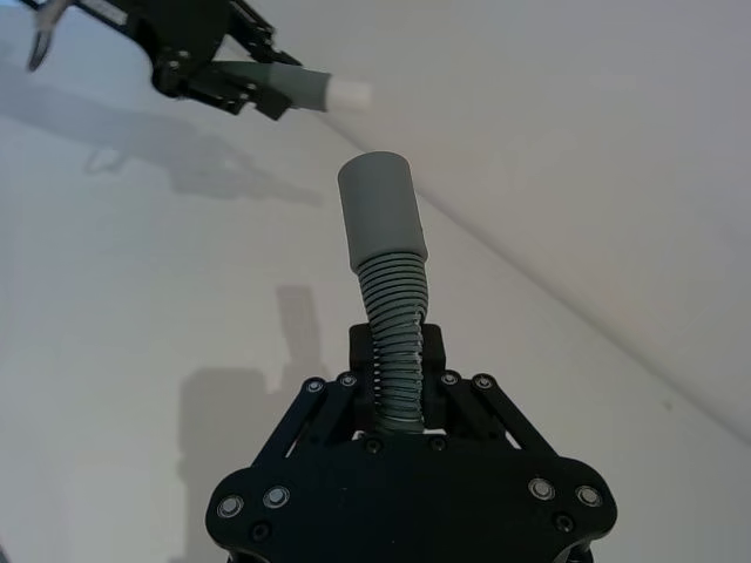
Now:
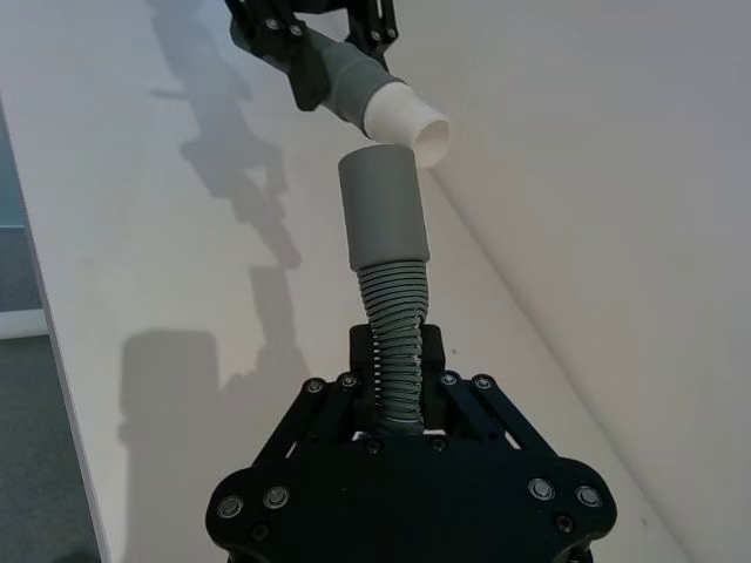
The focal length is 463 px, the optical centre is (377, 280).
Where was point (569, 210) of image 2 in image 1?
[480, 134]
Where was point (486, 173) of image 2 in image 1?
[389, 125]
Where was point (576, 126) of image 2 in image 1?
[456, 45]
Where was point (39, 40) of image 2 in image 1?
out of view
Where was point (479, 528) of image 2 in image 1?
on the gripper
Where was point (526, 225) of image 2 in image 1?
[445, 165]
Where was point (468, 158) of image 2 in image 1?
[367, 117]
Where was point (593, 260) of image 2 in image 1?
[520, 177]
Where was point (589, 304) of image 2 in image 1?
[532, 222]
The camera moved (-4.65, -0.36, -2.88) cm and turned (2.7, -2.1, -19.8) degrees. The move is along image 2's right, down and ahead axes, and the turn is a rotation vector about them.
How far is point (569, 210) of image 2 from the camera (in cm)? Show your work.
Match in image 1: (480, 134)
Lens distortion: small
With the camera's turn undone = (480, 134) rotated by (-2.7, 2.1, 19.8) degrees = (536, 202)
Disparity in x = 536 - 569 = -33 px
Pixels from centre = 536 - 377 = 159 px
Depth = (focal length * move right - pixels from centre * move ahead) / disparity = (463 * (-4.65) - 159 * (-2.88)) / (-33) = (-2152.95 - (-457.92)) / (-33) = -1695.03 / (-33) = 51.4 cm
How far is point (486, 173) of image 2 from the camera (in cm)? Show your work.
Match in image 1: (389, 125)
Lens distortion: small
With the camera's turn undone = (389, 125) rotated by (-2.7, 2.1, 19.8) degrees = (453, 164)
Disparity in x = 453 - 486 = -33 px
Pixels from centre = 453 - 377 = 76 px
Depth = (focal length * move right - pixels from centre * move ahead) / disparity = (463 * (-4.65) - 76 * (-2.88)) / (-33) = (-2152.95 - (-218.88)) / (-33) = -1934.07 / (-33) = 58.6 cm
